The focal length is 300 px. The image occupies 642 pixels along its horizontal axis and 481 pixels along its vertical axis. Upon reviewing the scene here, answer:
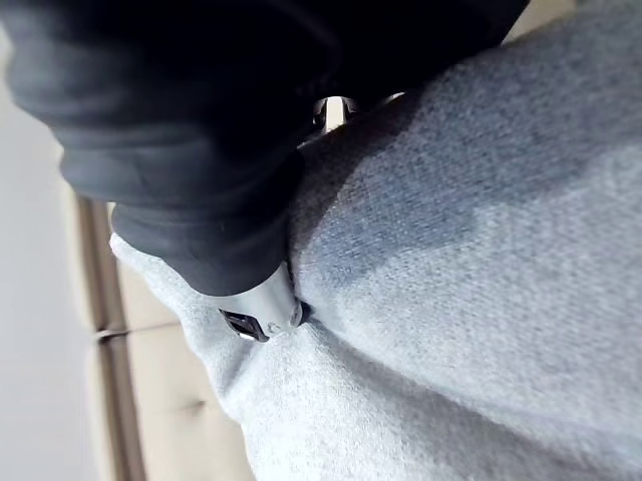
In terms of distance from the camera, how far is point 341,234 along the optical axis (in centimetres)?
6.5

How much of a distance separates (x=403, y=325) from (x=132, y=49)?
61mm

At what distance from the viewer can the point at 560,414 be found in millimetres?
43

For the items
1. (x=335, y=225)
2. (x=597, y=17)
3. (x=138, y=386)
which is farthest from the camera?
(x=138, y=386)

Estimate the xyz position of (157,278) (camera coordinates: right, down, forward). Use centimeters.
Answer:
(-6.4, 1.1, 12.4)

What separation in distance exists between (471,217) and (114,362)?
0.93m

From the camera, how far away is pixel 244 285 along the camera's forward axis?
0.237 feet

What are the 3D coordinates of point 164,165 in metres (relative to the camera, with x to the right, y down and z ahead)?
(-0.021, -0.012, 0.042)

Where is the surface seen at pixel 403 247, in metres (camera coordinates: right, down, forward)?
(0.018, -0.001, 0.060)

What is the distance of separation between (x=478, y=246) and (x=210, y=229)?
0.05 metres

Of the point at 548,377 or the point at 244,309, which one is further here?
the point at 244,309

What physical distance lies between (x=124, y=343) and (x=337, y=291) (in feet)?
2.90

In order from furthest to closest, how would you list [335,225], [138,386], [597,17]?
1. [138,386]
2. [335,225]
3. [597,17]

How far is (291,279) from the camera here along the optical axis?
0.259ft

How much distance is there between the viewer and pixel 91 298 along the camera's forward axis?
2.567 feet

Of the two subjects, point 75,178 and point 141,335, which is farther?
point 141,335

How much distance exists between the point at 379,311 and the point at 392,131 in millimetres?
36

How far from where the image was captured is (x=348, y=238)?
0.06 m

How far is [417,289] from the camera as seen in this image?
60 mm

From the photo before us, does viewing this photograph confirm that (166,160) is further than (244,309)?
No

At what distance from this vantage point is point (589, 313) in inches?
2.03

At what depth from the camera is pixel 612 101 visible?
43 millimetres

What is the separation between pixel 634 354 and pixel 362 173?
0.05m
